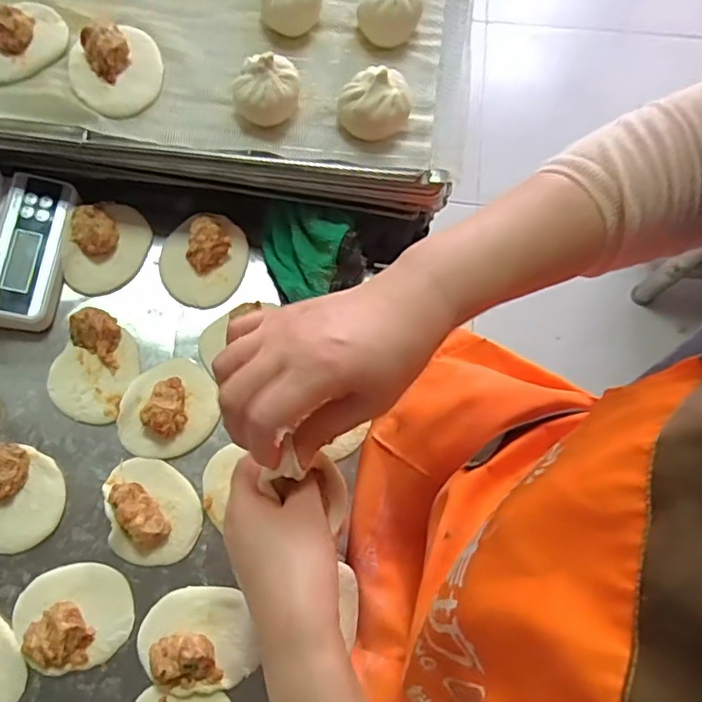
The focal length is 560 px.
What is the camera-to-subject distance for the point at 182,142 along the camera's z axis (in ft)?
1.629

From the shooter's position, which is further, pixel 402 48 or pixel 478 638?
pixel 402 48

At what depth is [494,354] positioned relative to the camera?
598 mm

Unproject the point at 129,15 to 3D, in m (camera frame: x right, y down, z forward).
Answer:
(-0.217, -0.314, 0.545)

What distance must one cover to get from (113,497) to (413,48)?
48.3 cm

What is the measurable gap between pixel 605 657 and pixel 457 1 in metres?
0.603

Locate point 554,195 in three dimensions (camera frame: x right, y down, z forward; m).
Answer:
(0.111, -0.085, 0.366)

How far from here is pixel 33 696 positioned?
0.374 m

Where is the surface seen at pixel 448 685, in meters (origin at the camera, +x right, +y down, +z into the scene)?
(0.060, 0.214, 0.345)

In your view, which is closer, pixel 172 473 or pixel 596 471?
pixel 596 471

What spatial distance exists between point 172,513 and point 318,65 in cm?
42.4

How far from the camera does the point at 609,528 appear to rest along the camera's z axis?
0.275 metres

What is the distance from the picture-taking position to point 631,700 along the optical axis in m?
0.224

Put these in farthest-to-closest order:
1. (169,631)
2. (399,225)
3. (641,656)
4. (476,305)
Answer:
1. (399,225)
2. (169,631)
3. (476,305)
4. (641,656)

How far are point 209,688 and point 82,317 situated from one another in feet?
1.095

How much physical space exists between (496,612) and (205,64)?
51.0 centimetres

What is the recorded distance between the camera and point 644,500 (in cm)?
27.0

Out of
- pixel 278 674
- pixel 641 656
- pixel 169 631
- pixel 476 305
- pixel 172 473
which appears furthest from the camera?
pixel 172 473

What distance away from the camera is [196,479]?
462mm

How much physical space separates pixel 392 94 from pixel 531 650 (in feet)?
1.367

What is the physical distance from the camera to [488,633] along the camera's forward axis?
302 millimetres

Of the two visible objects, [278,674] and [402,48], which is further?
[402,48]

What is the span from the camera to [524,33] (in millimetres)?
1871
